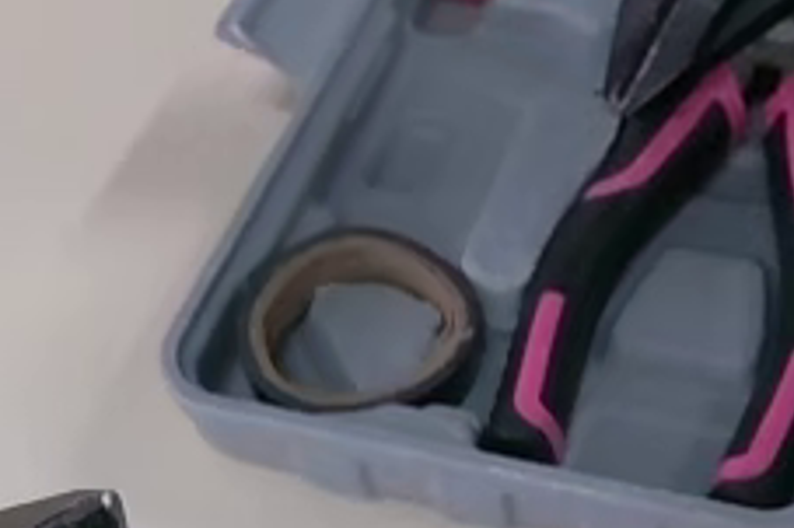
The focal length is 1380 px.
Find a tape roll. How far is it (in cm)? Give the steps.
Location: (351, 257)
Endpoints: (246, 319), (480, 319)
Span in pixels = 480 − 246 = 234 px
Real span ≈ 4.3 cm
Depth = focal length × real span ÷ span in pixels = 1380 × 4.3 ÷ 234 = 25.4 cm
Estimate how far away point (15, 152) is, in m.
0.301
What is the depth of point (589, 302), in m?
0.246
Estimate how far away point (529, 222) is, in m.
0.266
